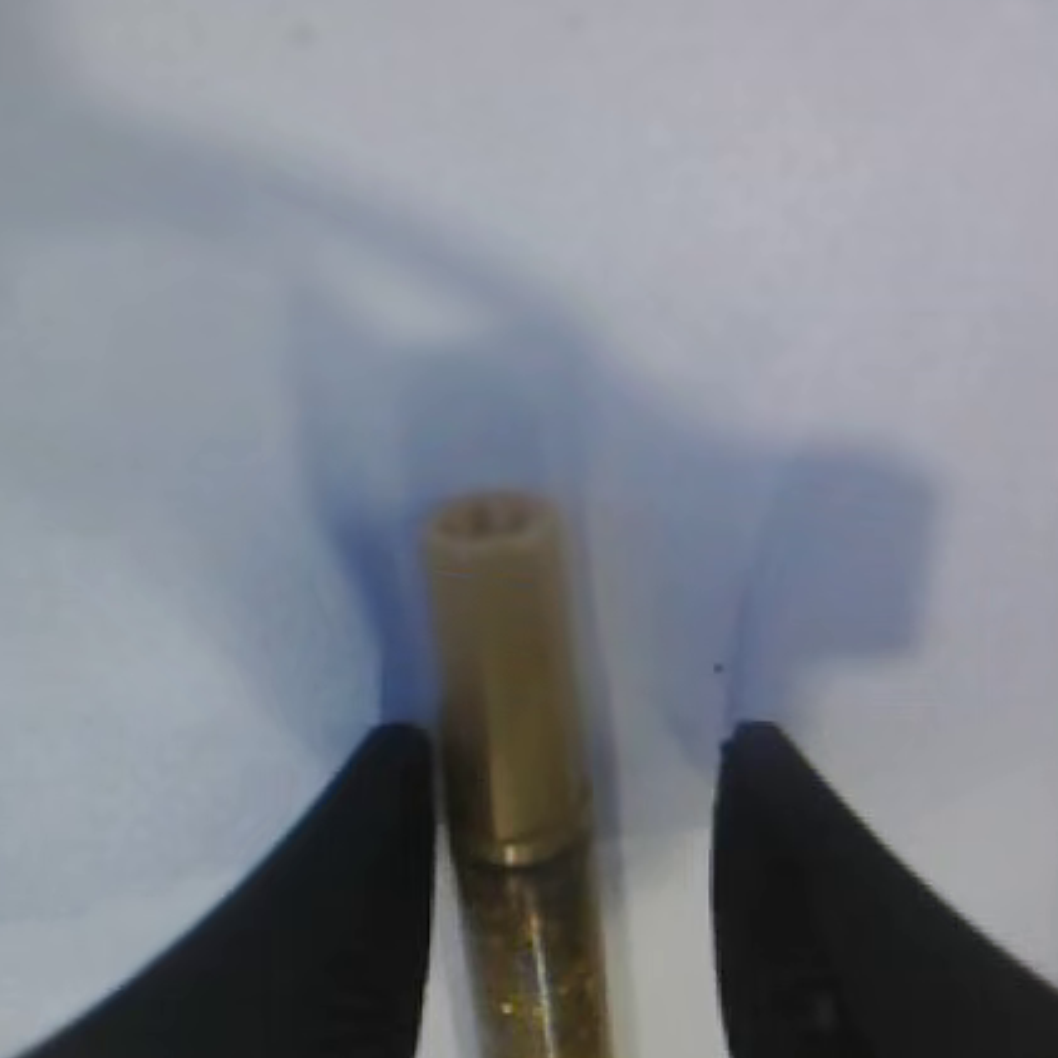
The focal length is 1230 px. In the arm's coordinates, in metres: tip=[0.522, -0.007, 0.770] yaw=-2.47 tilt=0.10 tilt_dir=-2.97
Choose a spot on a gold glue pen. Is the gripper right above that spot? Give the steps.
Gold glue pen: at (508, 780)
Spot straight below the gripper: (577, 813)
Error right in the picture ≈ -0.007 m
Error up in the picture ≈ 0.008 m
Picture right, in the arm's axes = (cos(yaw), sin(yaw)) = (cos(-2.47), sin(-2.47)) = (-0.783, -0.622)
Picture up, in the arm's axes = (-sin(yaw), cos(yaw)) = (0.622, -0.783)
Move = error right × picture right + error up × picture up = -0.007 × (-0.783, -0.622) + 0.008 × (0.622, -0.783) = (0.010, -0.002) m
Target = tip + move = (0.522, -0.007) + (0.010, -0.002) = (0.532, -0.009) m
Length of the move = √(0.010² + (-0.002)²) = 0.010 m
Lined up (within 0.02 m)? 0.010 < 0.02, so yes
